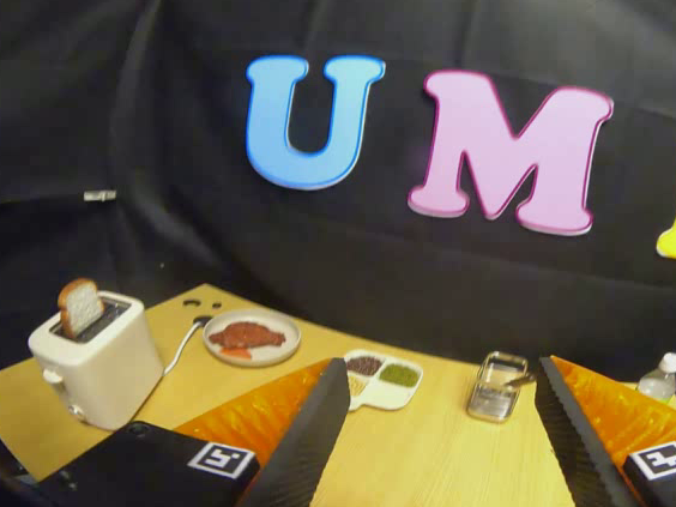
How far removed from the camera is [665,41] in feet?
1.41

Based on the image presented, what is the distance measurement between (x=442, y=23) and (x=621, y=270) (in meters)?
0.67

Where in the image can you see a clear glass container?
[498,386]

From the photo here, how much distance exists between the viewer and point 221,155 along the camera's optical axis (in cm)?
92.1

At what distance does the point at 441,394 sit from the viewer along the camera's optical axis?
2.110ft

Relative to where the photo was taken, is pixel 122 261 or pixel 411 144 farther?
pixel 122 261

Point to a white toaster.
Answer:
(95, 358)

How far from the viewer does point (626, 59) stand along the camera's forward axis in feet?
1.58

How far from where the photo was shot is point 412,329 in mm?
843

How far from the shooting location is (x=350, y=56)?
705mm

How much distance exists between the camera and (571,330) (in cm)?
69.9

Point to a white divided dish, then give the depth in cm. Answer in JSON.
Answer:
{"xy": [385, 381], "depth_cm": 66.5}

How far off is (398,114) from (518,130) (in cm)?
23.2

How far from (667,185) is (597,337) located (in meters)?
0.40

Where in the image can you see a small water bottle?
(659,376)

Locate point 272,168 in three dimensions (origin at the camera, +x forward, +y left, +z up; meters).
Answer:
(0.861, 0.154, 0.211)

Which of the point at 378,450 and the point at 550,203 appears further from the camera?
the point at 550,203

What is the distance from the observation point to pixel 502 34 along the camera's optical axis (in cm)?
56.8

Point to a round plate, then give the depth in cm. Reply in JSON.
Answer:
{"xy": [252, 336], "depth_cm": 79.1}

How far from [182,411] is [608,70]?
1010mm

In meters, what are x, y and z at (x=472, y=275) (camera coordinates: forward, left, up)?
(0.747, -0.264, -0.052)
